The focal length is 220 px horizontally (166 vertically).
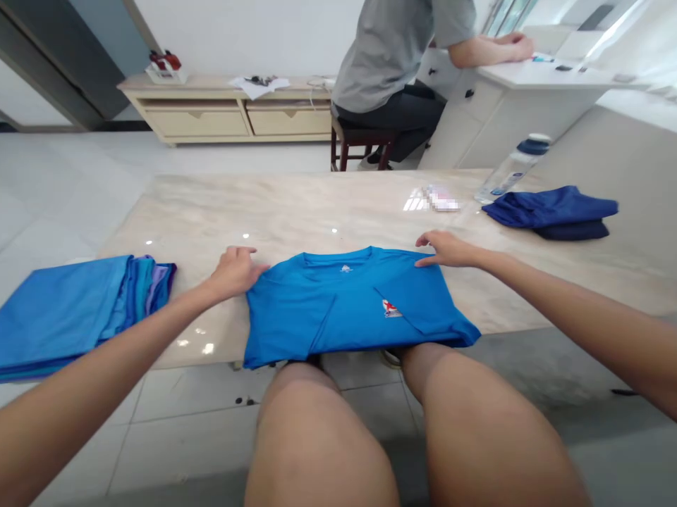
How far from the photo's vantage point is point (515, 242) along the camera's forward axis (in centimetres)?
57.6

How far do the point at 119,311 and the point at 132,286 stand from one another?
57 mm

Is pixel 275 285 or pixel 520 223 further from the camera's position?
pixel 520 223

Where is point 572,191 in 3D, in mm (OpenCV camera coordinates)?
(650, -229, 600)

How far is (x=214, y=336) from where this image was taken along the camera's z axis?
1.267 ft

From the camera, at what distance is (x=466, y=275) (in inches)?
19.18

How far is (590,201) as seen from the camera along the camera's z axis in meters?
0.559

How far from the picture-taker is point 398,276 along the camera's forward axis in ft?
1.562

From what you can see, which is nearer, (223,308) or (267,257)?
(223,308)

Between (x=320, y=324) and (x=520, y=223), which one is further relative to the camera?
(x=520, y=223)

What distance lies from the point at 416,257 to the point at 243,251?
374 millimetres

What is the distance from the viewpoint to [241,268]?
14.90 inches

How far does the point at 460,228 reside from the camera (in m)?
0.621

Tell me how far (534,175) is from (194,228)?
115.2 cm

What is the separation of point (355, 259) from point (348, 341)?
0.220 metres

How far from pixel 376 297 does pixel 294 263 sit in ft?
0.664

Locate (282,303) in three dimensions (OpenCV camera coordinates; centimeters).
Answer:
(-10.9, 12.9, 42.8)

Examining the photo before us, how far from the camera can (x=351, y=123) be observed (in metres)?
0.979

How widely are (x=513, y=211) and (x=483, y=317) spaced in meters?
0.408

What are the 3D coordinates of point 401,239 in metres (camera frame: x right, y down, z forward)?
(0.164, -0.046, 0.564)

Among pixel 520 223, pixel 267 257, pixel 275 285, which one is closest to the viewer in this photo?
pixel 275 285

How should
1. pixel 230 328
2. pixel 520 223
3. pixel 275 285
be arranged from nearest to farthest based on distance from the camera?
pixel 230 328 < pixel 275 285 < pixel 520 223

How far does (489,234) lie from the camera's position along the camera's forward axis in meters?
0.600
